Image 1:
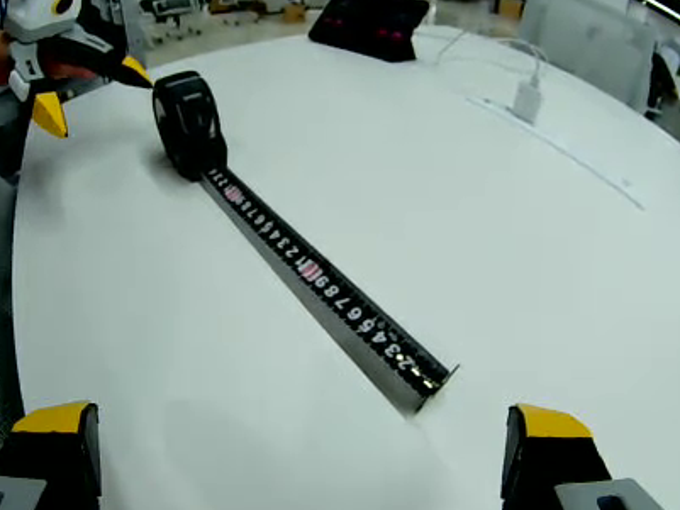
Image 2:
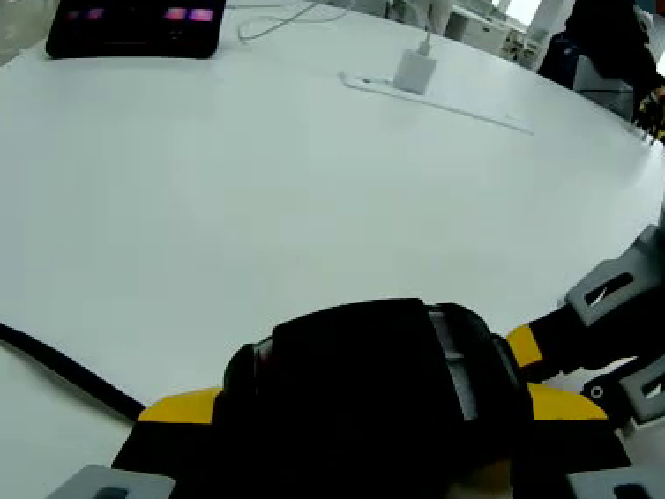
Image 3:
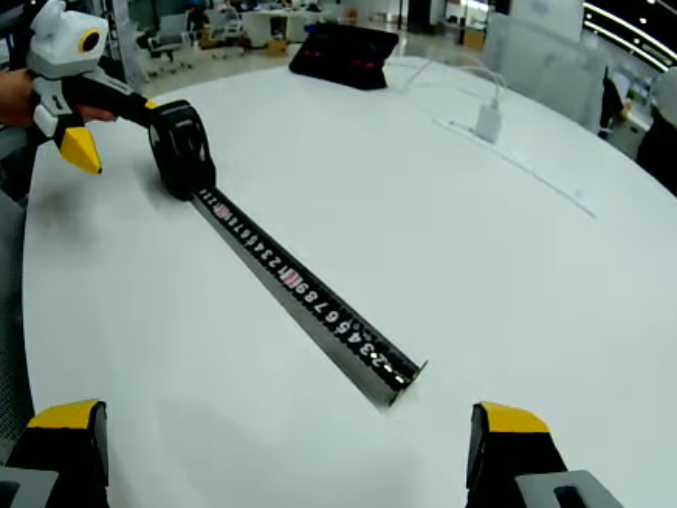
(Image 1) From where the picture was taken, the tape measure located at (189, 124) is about 254 mm away.
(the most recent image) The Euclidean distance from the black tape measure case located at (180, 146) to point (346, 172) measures 159 mm.
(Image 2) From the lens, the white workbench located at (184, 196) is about 217 mm away.
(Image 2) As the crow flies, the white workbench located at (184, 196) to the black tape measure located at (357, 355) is 178 mm.
